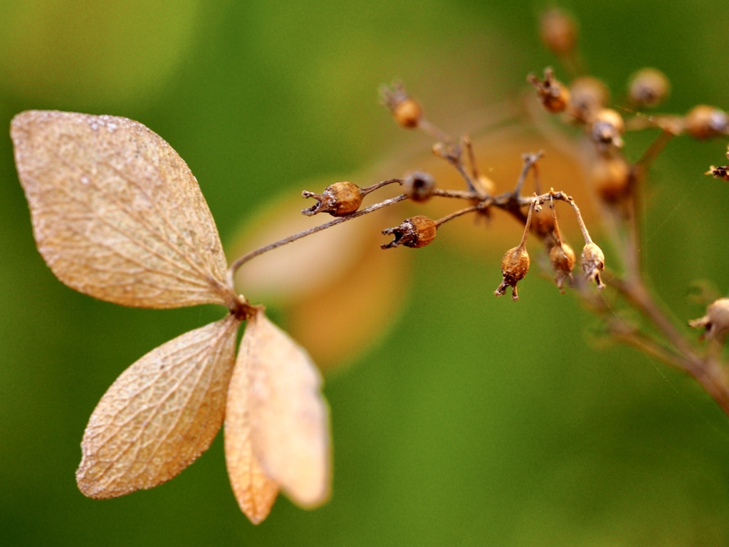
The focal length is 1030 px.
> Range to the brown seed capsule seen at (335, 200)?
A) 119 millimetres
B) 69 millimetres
B)
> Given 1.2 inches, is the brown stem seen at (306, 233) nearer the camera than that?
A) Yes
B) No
B)
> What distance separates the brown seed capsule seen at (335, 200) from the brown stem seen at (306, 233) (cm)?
0.5 centimetres
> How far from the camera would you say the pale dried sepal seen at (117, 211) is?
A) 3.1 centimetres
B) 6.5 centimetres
B)
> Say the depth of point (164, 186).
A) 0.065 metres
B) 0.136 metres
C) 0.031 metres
A)
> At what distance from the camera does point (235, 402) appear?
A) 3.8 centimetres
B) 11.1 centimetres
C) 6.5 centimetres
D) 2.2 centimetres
C)
